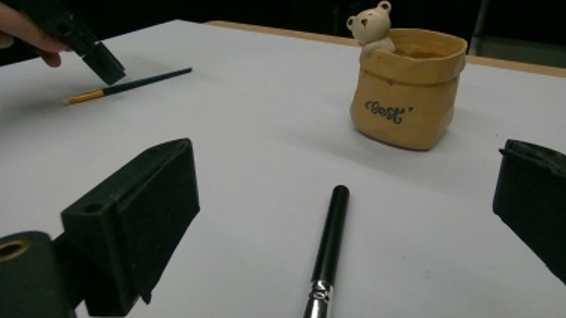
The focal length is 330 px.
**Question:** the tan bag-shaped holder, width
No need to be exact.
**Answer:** About 73 mm

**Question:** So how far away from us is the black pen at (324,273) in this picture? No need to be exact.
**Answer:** About 158 mm

